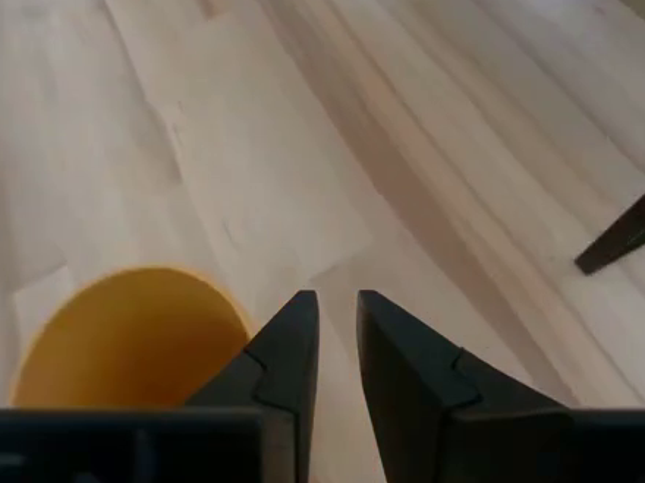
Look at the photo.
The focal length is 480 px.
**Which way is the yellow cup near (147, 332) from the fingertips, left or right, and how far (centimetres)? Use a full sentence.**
Measured sideways from the fingers, the position of the yellow cup near (147, 332) is 7.7 centimeters left.

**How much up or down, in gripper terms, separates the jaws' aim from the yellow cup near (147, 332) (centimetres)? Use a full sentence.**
Seen from the wrist camera, the yellow cup near (147, 332) sits off the gripper axis vertically, at 6.2 centimeters down.

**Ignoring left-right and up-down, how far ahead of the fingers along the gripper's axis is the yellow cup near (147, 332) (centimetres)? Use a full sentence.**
Counting only the direction the gripper points, the yellow cup near (147, 332) is ahead of the jaw tips by 8.4 centimeters.

